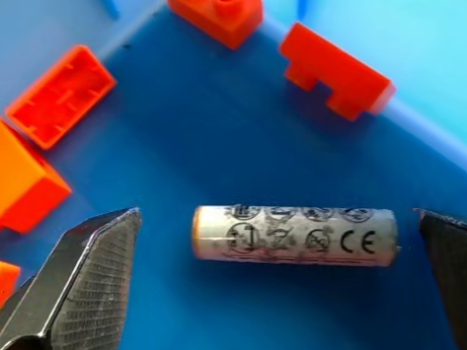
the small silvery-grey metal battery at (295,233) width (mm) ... 15
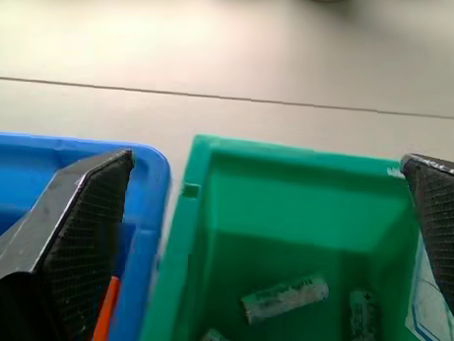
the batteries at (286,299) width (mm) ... 15
